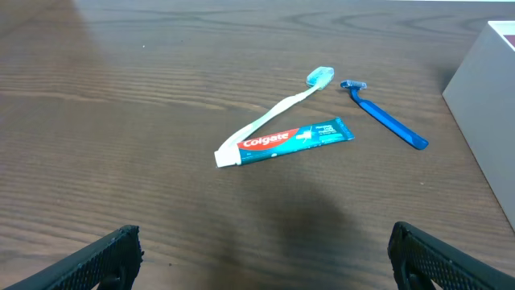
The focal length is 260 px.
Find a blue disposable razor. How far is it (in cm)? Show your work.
Position in the image: (355, 85)
Opposite edges: (347, 80), (421, 149)
Apparent span = √((421 − 347)² + (149 − 80)²) = 101 px
Physical span ≈ 11.7 cm
Depth = focal length × physical span ÷ apparent span = 260 × 11.7 ÷ 101 = 30.1 cm
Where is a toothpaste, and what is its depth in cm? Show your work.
Position in the image: (324, 133)
Opposite edges: (216, 158), (346, 128)
Apparent span = √((346 − 216)² + (158 − 128)²) = 133 px
Physical span ≈ 14.2 cm
Depth = focal length × physical span ÷ apparent span = 260 × 14.2 ÷ 133 = 27.8 cm
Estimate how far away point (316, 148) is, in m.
0.277
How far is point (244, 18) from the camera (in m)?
0.483
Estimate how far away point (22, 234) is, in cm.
22.6
